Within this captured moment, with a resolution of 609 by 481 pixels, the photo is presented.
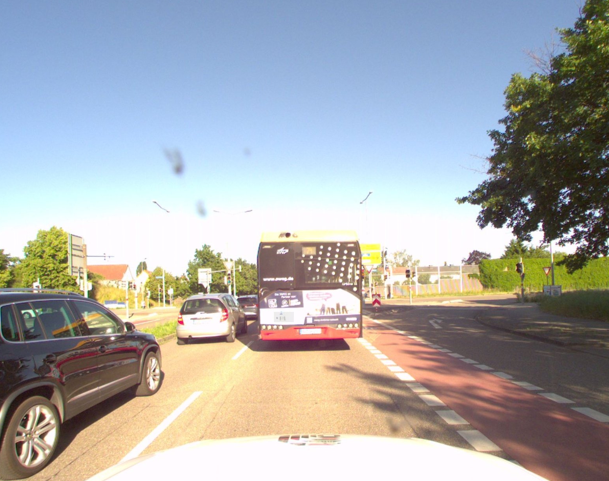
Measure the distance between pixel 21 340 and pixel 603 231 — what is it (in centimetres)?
1949

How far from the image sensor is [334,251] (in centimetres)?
923

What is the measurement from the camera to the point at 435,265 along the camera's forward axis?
64925mm

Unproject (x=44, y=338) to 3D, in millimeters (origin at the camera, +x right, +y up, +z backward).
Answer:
(-2617, -979, -3735)

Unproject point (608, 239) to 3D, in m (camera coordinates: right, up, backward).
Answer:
(14.29, -0.01, -18.08)

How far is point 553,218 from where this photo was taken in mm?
16321

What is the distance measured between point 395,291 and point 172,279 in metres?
40.5

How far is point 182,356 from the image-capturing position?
936 centimetres

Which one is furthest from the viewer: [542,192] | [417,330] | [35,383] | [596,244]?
[596,244]

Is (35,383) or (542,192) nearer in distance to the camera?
(35,383)

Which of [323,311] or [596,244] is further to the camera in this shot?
[596,244]

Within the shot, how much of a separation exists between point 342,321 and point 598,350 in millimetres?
6105

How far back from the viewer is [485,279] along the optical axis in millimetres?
64769

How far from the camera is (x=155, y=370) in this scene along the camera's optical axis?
5.94m

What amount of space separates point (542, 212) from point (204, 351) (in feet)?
42.4

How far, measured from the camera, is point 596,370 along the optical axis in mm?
6809

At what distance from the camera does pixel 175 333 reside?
14.1 metres

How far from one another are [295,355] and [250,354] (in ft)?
3.75

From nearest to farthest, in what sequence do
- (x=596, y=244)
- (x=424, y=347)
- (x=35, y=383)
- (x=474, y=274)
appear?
(x=35, y=383), (x=424, y=347), (x=596, y=244), (x=474, y=274)

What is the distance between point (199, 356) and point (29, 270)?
191 feet

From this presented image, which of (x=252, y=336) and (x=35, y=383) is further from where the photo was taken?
(x=252, y=336)

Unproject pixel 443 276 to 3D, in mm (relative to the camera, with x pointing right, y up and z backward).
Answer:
(23856, -6195, -64769)

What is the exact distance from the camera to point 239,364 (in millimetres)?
7784
